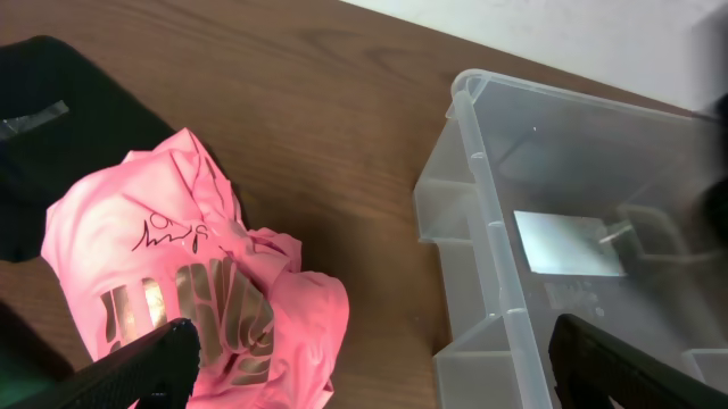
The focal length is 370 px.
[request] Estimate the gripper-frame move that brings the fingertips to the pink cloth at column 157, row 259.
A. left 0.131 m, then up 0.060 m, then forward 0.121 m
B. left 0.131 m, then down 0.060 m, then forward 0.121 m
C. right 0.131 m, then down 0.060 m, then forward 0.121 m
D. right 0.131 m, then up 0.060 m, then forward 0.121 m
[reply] B.
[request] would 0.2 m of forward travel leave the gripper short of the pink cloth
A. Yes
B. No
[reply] B.
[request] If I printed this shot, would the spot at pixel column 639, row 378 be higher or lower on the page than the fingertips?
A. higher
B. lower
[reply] B.
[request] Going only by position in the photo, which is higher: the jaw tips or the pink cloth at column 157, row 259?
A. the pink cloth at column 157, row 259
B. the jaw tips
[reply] A.
